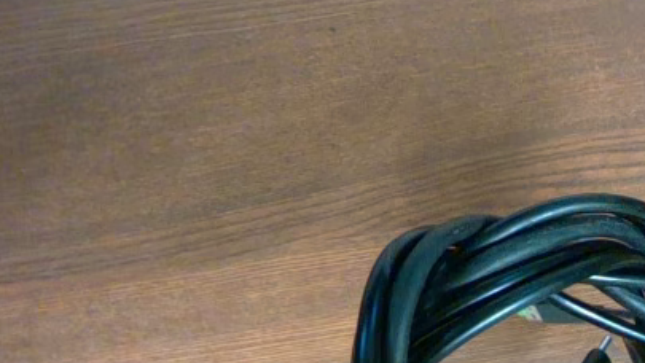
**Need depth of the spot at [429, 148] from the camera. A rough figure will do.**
362mm

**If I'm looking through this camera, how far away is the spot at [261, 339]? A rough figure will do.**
347mm

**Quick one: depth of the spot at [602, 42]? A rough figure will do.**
361mm

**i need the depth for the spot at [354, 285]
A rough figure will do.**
344mm

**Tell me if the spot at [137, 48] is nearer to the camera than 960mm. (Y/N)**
Y

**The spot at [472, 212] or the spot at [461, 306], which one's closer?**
the spot at [461, 306]

